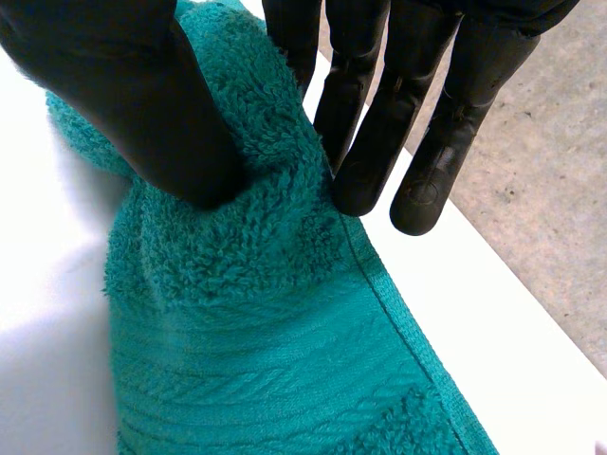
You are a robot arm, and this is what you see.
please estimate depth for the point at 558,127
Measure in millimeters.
532 mm.
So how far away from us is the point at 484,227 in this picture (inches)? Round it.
24 in.
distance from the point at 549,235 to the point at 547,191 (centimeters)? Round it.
6 cm.
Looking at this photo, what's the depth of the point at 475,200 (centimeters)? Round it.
60 cm.
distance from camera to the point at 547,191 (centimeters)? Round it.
55 cm.
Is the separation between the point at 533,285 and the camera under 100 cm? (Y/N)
Y.
